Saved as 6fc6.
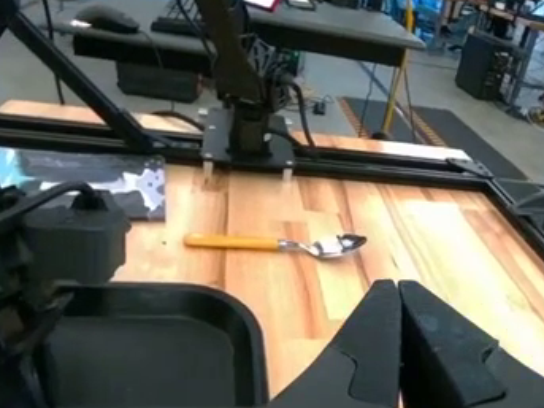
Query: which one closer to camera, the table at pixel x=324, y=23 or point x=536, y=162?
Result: The table at pixel x=324, y=23 is in front.
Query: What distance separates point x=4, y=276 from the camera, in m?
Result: The depth is 0.299 meters.
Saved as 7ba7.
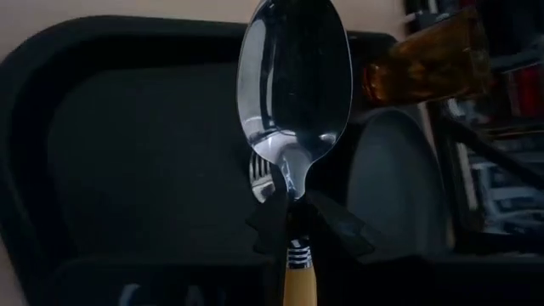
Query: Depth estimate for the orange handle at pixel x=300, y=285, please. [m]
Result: About 0.094 meters.
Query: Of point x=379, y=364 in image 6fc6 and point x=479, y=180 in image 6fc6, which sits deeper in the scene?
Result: That's point x=479, y=180 in image 6fc6.
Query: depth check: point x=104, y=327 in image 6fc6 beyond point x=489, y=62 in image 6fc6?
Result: no
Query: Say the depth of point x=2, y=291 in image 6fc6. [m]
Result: It's about 0.298 meters away.
